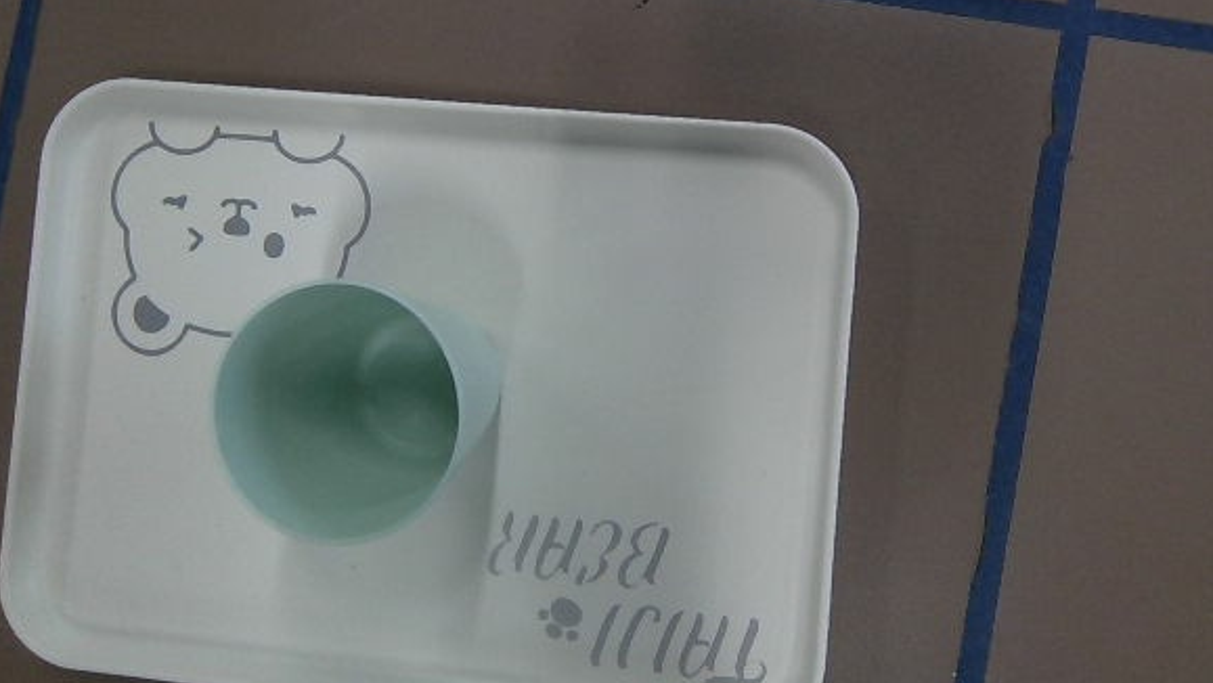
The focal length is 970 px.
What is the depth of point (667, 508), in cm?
35.3
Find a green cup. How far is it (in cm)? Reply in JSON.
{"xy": [350, 407], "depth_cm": 35.6}
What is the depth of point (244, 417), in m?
0.296
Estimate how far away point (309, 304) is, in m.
0.309
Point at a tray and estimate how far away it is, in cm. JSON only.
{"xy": [688, 290], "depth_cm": 35.6}
